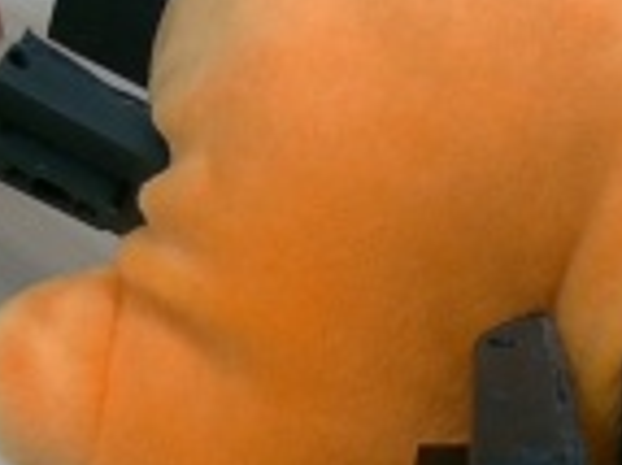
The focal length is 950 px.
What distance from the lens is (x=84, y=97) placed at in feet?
0.480

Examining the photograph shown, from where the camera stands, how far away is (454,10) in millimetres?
93

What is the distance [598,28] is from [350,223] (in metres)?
0.031

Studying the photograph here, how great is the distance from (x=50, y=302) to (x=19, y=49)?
0.184 feet

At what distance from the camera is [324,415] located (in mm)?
97

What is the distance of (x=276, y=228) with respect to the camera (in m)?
0.097

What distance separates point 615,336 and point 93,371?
0.172ft

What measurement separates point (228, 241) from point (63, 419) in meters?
0.024

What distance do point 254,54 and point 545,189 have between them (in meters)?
0.031

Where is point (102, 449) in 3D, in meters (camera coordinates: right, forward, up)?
(-0.021, 0.101, -0.022)

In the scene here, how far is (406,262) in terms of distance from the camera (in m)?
0.094

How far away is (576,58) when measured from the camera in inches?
3.53

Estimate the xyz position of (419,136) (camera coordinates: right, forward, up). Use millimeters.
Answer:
(11, 93, 9)

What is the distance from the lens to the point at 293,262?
9.6 centimetres

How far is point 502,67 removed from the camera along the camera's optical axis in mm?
91

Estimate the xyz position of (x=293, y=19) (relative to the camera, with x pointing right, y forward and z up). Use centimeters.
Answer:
(-0.1, 9.7, 2.1)

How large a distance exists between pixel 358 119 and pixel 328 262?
1.4 cm

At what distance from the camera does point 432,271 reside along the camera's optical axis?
9.4cm
